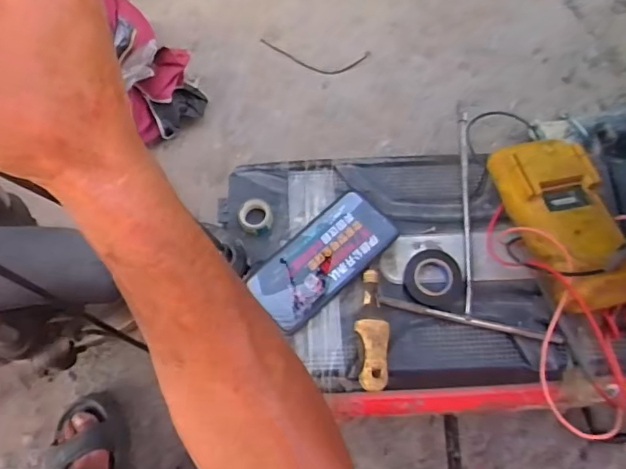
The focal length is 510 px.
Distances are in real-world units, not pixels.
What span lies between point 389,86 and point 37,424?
0.905m

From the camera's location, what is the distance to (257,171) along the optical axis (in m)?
0.589

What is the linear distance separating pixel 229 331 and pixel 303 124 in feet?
2.783

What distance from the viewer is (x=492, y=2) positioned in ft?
3.844

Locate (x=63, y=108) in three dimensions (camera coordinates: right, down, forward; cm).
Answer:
(-8.8, -4.4, 17.9)

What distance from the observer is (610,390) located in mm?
494

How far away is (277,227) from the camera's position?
1.863 feet

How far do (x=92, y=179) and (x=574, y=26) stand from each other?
4.028 ft

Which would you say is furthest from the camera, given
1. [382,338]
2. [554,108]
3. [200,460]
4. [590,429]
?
[554,108]

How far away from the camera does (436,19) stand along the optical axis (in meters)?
1.165

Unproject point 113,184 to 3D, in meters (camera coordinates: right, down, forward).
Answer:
(-0.078, -0.020, 0.198)

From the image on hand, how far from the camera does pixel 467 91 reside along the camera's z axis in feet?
3.466

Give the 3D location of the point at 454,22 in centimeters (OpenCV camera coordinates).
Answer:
(32.5, -48.6, 115.7)

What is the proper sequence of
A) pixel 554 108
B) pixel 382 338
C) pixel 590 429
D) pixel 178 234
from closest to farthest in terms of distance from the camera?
pixel 178 234 < pixel 382 338 < pixel 590 429 < pixel 554 108

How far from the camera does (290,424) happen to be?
0.889ft

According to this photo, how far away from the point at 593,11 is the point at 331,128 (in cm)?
66.6

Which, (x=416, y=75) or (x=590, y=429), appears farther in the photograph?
(x=416, y=75)

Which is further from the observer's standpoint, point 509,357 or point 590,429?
point 590,429

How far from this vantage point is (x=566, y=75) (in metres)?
1.087

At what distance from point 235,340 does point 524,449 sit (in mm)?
715

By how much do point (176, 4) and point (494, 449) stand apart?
1.158m

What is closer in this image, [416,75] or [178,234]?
[178,234]

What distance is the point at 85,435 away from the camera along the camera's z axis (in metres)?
0.807
